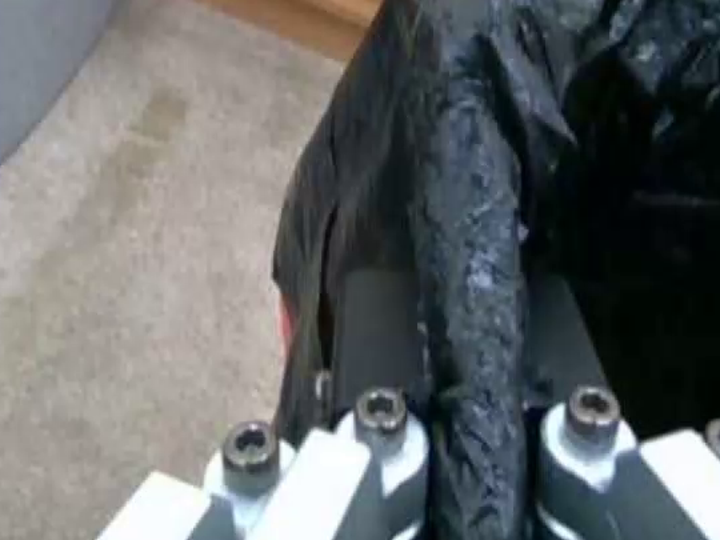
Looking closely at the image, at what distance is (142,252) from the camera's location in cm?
60.8

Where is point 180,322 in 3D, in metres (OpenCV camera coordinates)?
(-0.154, 0.033, 0.571)

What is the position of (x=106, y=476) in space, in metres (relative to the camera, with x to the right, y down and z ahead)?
(-0.178, 0.109, 0.467)

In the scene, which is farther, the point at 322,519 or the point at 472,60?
the point at 472,60

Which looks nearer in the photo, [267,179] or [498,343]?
[498,343]

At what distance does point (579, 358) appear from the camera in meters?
0.105

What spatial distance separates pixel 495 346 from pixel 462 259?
13 mm

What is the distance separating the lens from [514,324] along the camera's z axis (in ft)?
0.329

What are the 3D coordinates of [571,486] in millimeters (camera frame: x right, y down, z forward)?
(29, 22, 88)

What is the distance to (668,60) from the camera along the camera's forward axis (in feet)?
0.529

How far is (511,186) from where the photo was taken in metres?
0.112

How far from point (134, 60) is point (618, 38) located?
74.5 cm

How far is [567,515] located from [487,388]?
17 mm

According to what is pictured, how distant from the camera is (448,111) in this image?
0.114 metres

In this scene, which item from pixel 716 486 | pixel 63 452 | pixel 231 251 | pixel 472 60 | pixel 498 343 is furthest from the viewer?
pixel 231 251

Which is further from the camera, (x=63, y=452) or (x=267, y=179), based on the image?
(x=267, y=179)

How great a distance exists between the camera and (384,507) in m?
0.085

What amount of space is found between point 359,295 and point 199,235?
1.818ft

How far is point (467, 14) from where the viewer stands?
0.400 feet

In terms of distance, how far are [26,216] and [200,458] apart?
0.817ft

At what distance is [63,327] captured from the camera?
0.535 meters

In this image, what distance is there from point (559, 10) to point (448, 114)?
32mm

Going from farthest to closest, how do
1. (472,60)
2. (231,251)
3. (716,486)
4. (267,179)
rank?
1. (267,179)
2. (231,251)
3. (472,60)
4. (716,486)
